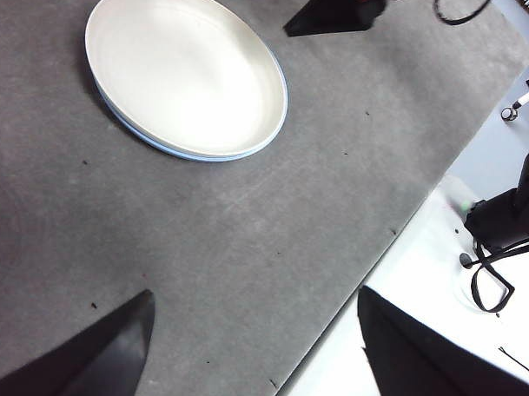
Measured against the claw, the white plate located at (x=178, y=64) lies left.
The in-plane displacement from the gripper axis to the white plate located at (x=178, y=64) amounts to 8 cm left and 6 cm up.
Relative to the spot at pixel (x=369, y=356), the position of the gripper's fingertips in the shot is higher.
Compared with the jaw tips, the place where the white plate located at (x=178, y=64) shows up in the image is higher.
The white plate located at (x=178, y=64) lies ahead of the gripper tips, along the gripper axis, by 34 cm.
